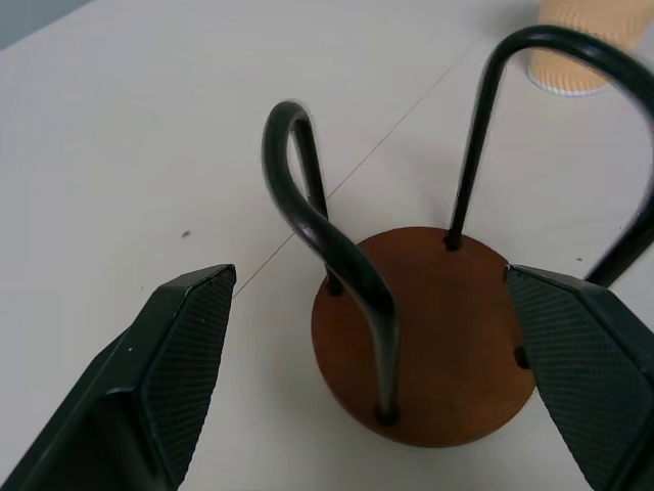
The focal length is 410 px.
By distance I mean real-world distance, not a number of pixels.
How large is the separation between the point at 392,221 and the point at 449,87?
132 millimetres

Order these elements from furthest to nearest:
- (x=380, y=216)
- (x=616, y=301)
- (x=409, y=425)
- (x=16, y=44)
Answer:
(x=16, y=44) > (x=380, y=216) > (x=409, y=425) > (x=616, y=301)

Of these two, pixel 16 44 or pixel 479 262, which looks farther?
pixel 16 44

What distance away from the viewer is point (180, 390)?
0.225 feet

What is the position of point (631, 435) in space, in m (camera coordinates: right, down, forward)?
(0.047, 0.029, 0.062)

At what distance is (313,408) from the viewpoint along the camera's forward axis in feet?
0.599

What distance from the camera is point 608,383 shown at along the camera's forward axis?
66mm

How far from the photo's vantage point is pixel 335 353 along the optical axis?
7.68 inches

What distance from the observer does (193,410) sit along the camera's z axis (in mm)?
74

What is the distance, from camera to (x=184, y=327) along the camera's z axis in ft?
0.231

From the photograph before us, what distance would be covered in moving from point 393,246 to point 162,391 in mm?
175

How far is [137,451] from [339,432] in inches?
5.14

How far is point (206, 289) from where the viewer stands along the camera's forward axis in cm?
8.3

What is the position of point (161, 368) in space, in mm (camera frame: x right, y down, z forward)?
(-26, 19, 63)

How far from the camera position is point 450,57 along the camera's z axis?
0.319 meters

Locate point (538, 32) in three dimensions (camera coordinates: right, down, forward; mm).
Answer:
(55, -56, 104)

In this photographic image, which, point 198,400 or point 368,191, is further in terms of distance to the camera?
point 368,191

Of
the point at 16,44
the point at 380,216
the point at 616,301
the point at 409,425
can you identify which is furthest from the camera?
the point at 16,44

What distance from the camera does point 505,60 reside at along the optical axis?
125mm

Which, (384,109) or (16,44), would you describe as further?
(16,44)

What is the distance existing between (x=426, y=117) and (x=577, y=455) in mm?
248

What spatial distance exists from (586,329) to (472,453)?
116 millimetres
